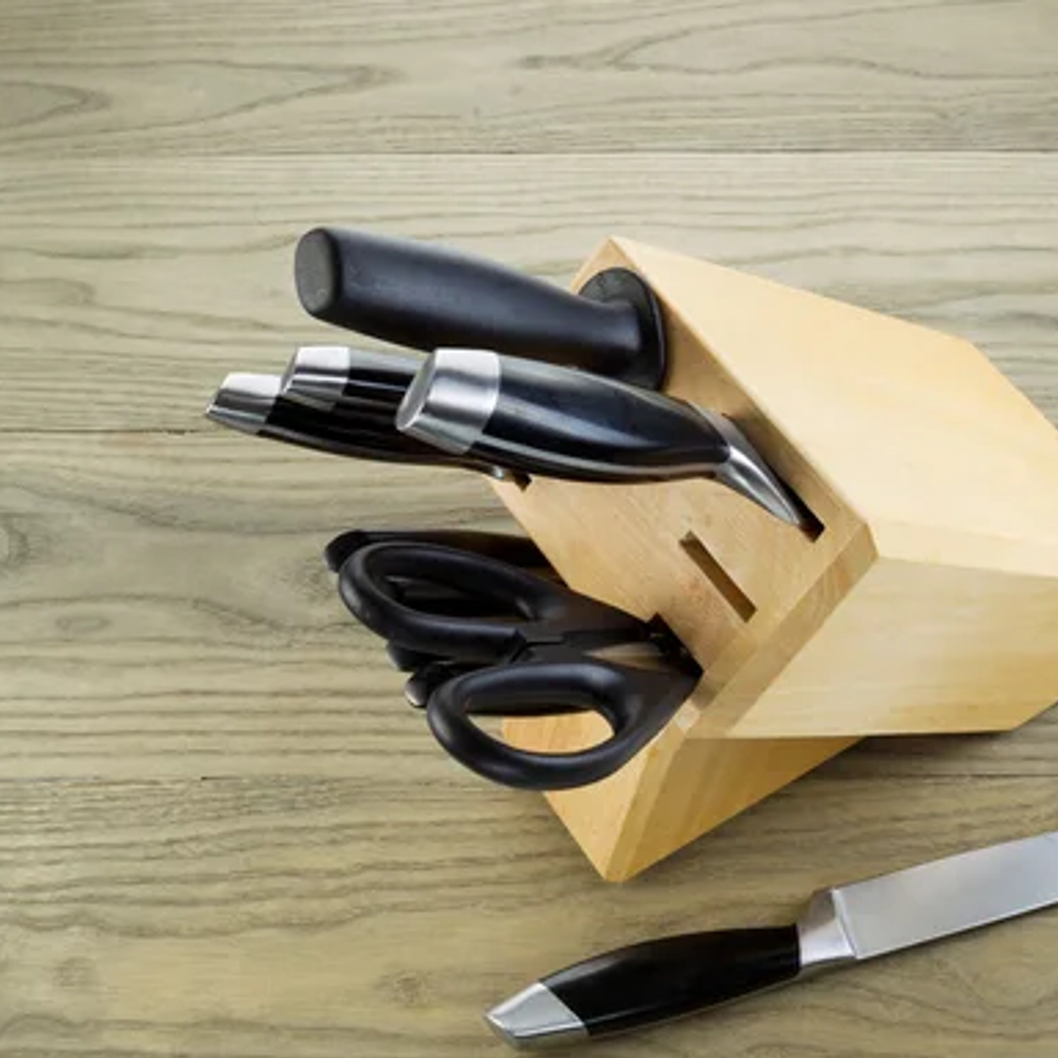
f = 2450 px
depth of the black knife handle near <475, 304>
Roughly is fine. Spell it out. seventy-four centimetres
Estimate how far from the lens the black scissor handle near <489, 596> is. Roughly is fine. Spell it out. eighty centimetres
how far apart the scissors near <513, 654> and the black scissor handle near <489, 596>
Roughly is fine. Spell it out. four centimetres
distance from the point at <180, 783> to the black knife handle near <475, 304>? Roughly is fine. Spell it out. thirty centimetres
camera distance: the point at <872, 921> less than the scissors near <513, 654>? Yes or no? no
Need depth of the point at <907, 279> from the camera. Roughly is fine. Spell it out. one hundred seven centimetres
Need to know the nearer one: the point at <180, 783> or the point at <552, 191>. the point at <180, 783>
